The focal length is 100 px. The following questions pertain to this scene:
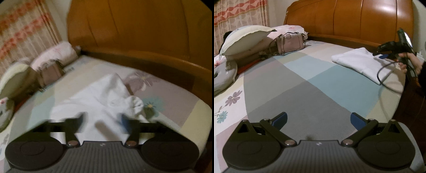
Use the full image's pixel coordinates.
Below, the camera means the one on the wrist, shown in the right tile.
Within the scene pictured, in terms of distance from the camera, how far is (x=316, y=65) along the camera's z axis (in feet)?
1.502

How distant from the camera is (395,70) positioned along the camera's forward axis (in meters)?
0.379

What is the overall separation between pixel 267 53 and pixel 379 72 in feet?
2.577

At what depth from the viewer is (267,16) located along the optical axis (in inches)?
64.24

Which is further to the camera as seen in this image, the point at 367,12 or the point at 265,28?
the point at 265,28

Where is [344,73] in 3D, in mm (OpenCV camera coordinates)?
(101, -63, 378)

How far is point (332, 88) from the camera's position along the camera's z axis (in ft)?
1.041

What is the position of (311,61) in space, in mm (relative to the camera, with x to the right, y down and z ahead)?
(-37, -141, 493)

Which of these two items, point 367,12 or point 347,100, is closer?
point 347,100

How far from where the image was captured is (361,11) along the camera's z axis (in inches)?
19.08

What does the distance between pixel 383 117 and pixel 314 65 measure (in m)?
0.363

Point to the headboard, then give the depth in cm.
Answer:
[359,20], 52.5 cm

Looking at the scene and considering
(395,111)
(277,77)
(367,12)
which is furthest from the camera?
(367,12)

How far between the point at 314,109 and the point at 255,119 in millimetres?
175

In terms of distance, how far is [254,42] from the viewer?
54.1 centimetres

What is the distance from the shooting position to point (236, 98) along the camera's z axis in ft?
1.017

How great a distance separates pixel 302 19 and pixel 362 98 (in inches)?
47.62

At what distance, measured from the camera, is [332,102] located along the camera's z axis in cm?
26.8
